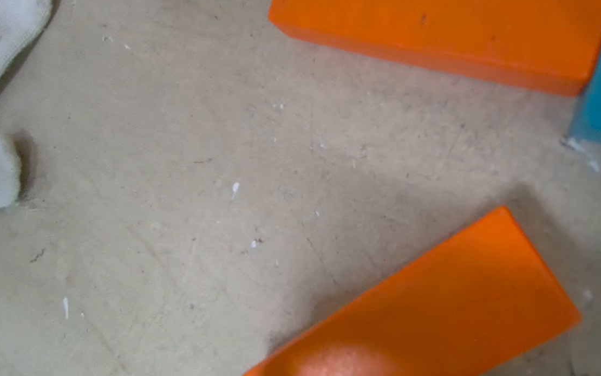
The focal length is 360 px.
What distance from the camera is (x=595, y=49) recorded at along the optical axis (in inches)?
2.91

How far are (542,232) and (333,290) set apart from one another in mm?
62

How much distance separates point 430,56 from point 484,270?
5.3 centimetres

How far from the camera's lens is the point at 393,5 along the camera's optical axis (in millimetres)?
97

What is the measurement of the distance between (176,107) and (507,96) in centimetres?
12.0

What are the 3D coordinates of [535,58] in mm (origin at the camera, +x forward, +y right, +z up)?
(80, 55, 28)

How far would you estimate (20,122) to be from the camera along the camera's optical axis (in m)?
0.20

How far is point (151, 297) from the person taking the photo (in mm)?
153

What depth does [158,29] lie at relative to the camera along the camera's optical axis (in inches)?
6.32

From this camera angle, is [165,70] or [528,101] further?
[165,70]

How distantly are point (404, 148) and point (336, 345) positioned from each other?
0.183 ft

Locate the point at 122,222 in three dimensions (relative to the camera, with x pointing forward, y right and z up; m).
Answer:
(0.163, -0.074, -0.014)

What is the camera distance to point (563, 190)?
87mm

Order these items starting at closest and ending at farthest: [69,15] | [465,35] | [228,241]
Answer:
[465,35] → [228,241] → [69,15]

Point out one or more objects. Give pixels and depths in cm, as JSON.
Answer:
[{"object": "orange-and-blue top bar", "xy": [448, 2], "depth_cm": 9.0}]

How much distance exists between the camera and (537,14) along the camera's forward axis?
80 mm

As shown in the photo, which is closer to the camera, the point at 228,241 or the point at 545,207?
the point at 545,207

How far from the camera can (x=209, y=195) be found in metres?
0.14
